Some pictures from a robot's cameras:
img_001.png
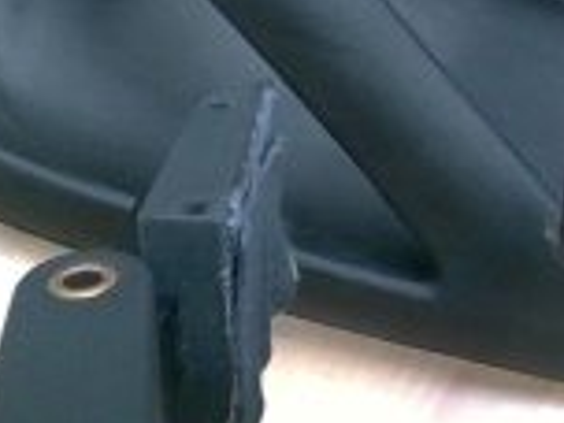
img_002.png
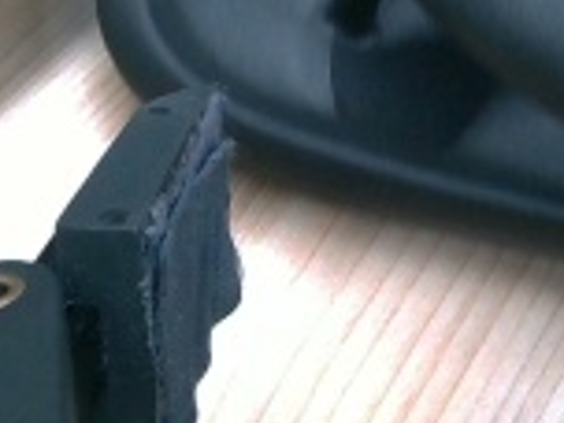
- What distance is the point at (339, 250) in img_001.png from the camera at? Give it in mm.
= 166
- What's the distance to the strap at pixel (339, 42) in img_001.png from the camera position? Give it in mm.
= 139
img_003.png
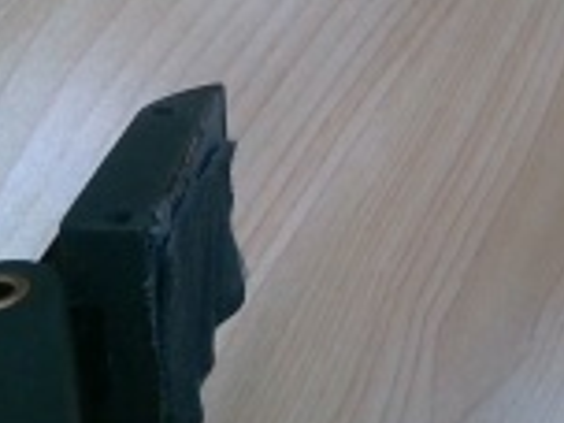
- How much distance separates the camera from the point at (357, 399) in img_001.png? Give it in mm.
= 178
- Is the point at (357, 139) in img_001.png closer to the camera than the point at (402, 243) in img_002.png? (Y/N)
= Y
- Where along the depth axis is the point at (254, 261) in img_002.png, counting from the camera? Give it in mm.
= 185
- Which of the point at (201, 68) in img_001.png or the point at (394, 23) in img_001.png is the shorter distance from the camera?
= point at (394, 23) in img_001.png
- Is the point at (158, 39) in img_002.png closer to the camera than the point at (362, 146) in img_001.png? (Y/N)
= N
